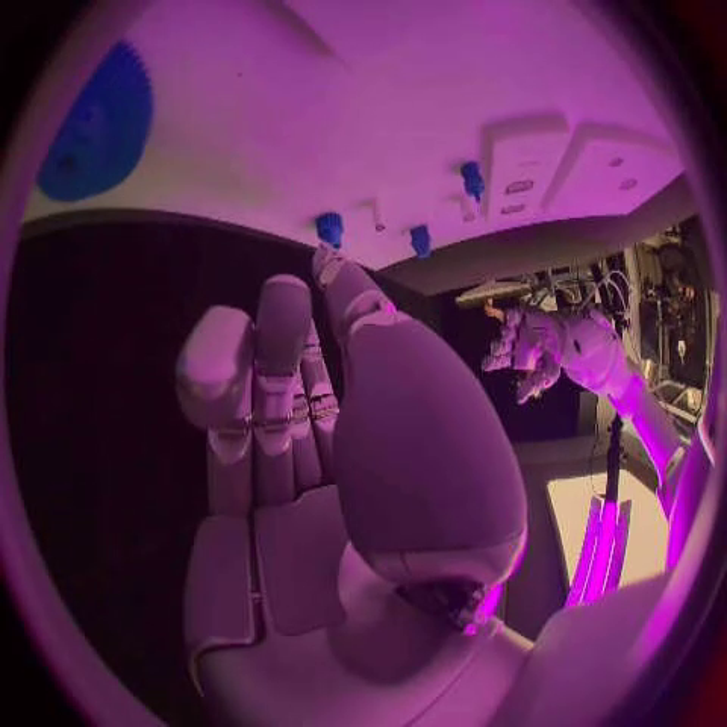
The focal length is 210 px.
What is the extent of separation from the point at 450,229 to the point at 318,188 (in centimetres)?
16.0

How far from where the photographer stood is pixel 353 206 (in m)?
0.142

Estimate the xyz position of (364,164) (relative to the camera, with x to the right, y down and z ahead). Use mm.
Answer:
(3, -96, 101)

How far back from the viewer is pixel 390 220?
0.565 feet

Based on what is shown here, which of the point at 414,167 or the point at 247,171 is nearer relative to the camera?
the point at 247,171

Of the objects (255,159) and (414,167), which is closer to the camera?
(255,159)

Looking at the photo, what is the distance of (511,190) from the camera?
111 millimetres

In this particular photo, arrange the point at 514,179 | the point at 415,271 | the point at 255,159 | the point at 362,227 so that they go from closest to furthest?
the point at 255,159 → the point at 514,179 → the point at 362,227 → the point at 415,271

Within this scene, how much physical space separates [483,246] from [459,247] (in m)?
0.043

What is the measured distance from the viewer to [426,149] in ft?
0.299

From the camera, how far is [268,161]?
0.080 m

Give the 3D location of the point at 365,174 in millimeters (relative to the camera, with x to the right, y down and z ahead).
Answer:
(5, -97, 110)

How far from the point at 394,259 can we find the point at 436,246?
63 mm

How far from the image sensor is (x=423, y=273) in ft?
1.226

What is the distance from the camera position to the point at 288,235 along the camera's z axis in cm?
15.4

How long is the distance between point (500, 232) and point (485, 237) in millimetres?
22

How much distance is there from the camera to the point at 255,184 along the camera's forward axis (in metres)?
0.091

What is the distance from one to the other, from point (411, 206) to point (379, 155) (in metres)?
0.068

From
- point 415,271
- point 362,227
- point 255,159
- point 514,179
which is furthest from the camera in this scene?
point 415,271

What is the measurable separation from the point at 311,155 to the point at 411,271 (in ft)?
0.965

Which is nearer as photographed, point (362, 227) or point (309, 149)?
point (309, 149)

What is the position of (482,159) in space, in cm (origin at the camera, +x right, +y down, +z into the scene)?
(8.3, -10.9, 9.4)

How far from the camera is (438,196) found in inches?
5.47
